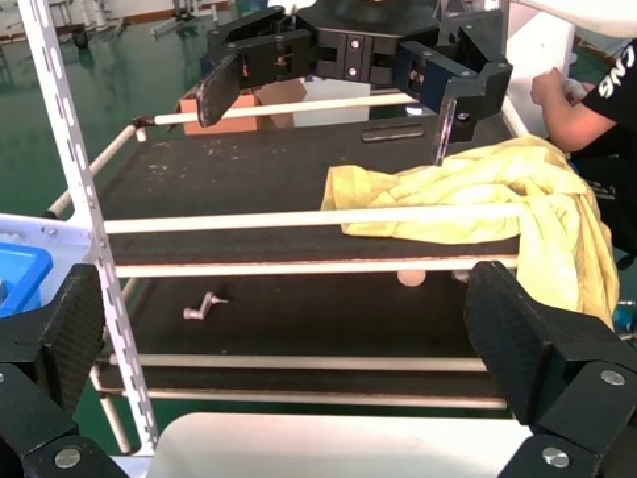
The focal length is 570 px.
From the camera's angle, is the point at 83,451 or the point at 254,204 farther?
the point at 254,204

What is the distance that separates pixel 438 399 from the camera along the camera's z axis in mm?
1244

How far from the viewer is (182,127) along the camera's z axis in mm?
1949

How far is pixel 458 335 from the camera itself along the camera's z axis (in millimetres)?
1397

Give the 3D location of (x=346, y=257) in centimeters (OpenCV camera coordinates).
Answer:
(4.8, 3.5, 107.8)

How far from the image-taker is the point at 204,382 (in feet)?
4.191

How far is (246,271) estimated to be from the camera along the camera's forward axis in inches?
44.20

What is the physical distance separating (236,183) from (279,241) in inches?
14.71

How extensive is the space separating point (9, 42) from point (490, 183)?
6126 mm

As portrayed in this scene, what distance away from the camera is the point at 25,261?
1.682 ft

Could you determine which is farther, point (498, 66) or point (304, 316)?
point (304, 316)

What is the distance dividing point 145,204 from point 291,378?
1.864 feet

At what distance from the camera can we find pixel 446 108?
0.899 ft

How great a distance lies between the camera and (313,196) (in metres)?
1.351

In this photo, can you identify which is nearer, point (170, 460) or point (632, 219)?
point (170, 460)

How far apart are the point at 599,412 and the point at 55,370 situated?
103 millimetres

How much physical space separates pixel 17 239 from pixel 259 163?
3.173 feet

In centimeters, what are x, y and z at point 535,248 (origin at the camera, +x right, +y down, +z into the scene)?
(36.5, 1.7, 102.7)

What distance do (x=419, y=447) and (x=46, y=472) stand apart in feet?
2.208

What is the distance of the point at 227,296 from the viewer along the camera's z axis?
150.9 centimetres

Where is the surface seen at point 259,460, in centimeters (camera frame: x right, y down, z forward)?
(-7.6, 28.1, 71.5)

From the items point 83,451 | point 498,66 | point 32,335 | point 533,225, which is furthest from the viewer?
point 533,225

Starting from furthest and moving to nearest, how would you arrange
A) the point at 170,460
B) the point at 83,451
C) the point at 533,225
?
the point at 533,225 > the point at 170,460 > the point at 83,451
